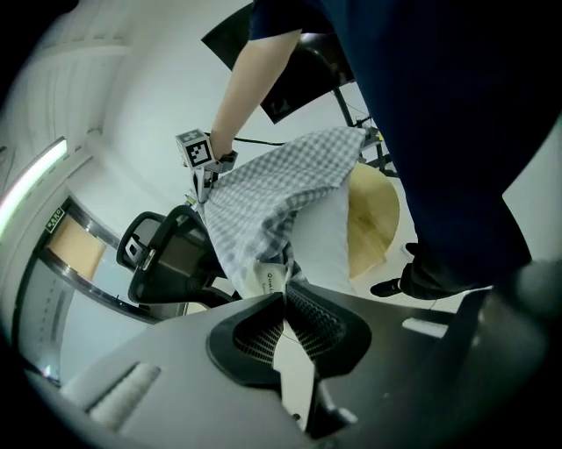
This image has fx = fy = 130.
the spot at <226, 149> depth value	318 mm
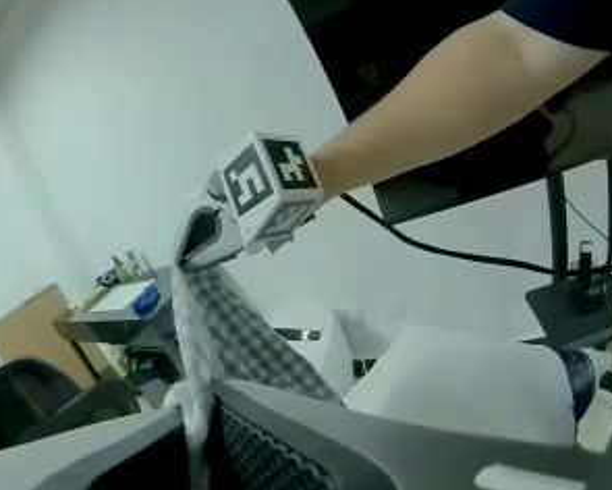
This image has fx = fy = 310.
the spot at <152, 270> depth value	1669 mm
